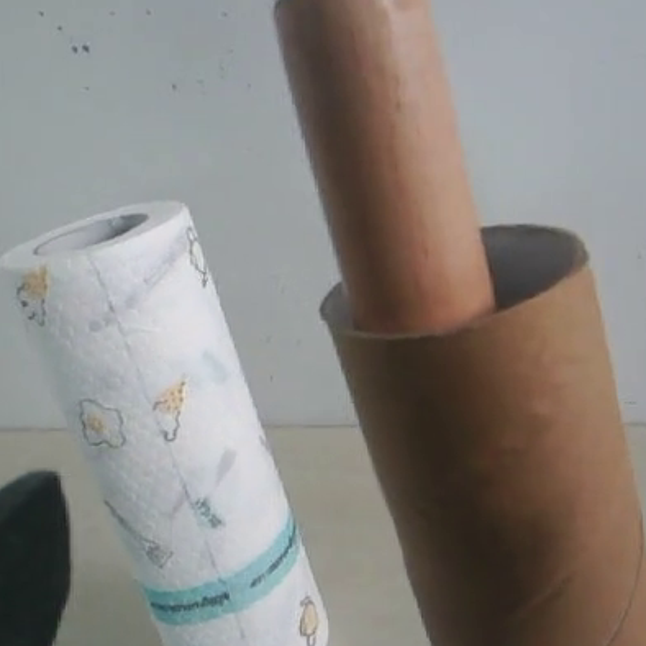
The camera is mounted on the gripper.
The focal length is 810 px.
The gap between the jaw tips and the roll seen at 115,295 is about 25cm.
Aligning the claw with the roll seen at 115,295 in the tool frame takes 12cm left and 4cm down.
